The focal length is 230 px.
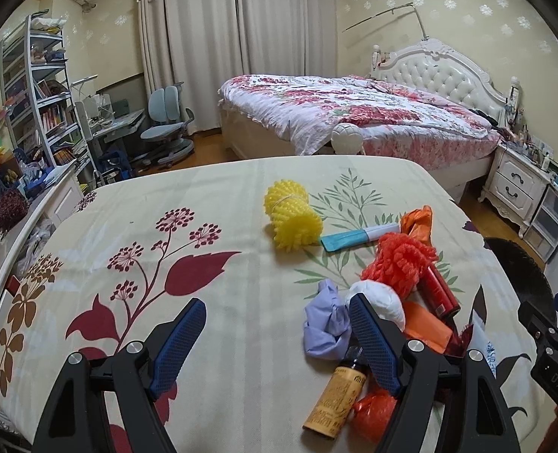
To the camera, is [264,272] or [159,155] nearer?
[264,272]

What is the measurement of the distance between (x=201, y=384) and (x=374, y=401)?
0.403 ft

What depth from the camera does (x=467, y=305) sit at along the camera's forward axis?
0.168 metres

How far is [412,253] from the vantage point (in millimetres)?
146

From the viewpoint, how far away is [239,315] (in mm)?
183

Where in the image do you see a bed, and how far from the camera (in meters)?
(368, 111), 0.685 meters

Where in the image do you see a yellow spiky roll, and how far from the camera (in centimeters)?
(292, 221), 21.6 centimeters

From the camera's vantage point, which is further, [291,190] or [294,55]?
[294,55]

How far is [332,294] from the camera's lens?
173mm

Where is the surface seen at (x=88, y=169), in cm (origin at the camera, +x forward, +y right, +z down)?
(137.2, -155.2, -50.1)

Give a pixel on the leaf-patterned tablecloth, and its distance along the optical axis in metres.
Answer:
[217, 288], 0.205 metres

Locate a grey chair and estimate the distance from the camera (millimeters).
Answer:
(168, 126), 1980 millimeters

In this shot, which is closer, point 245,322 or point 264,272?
point 245,322

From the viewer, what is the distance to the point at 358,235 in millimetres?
237

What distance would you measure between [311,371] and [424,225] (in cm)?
18.3

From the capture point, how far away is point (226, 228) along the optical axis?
0.273m

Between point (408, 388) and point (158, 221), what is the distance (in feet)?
1.071

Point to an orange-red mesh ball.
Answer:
(402, 261)

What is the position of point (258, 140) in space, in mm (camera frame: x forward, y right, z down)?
(1136, -105, -446)

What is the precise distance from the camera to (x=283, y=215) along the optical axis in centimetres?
22.1

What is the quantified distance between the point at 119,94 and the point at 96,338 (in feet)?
9.542

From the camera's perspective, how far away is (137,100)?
2.028m
